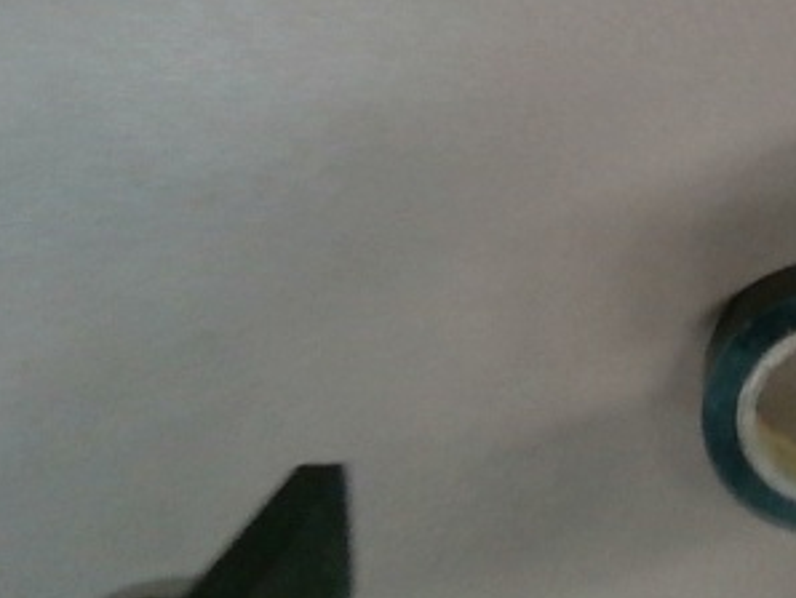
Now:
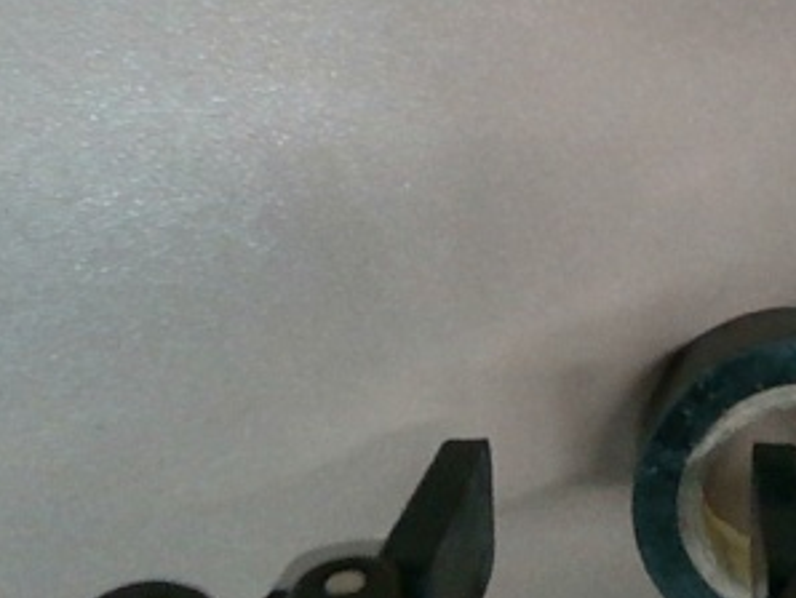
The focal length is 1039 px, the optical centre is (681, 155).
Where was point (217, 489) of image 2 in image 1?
[304, 383]
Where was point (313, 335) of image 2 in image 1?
[374, 258]
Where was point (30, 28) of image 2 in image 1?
[133, 20]
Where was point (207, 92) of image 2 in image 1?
[278, 67]
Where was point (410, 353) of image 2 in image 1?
[452, 271]
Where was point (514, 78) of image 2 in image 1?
[525, 48]
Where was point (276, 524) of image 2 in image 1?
[353, 409]
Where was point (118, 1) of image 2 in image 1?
out of view
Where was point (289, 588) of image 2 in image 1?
on the gripper
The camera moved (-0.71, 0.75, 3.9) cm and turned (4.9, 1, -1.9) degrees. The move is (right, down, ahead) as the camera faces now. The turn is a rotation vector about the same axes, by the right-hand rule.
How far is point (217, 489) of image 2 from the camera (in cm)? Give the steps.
In image 1: (304, 383)
Lens distortion: small
With the camera's turn undone = (304, 383) rotated by (-4.9, -1, 1.9) degrees = (265, 467)
Disparity in x = 265 − 217 = 48 px
Pixels from centre = 265 − 681 = -416 px
Depth = (focal length × move right − pixels from centre × move ahead) / disparity = (1039 × (-0.71) − (-416) × 3.9) / 48 = (-737.69 − (-1622.4)) / 48 = 884.71 / 48 = 18.4 cm
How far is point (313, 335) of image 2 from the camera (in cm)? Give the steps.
In image 1: (374, 258)
Lens distortion: small
With the camera's turn undone = (374, 258) rotated by (-4.9, -1, 1.9) degrees = (346, 339)
Disparity in x = 346 − 313 = 33 px
Pixels from centre = 346 − 681 = -335 px
Depth = (focal length × move right − pixels from centre × move ahead) / disparity = (1039 × (-0.71) − (-335) × 3.9) / 33 = (-737.69 − (-1306.5)) / 33 = 568.81 / 33 = 17.2 cm
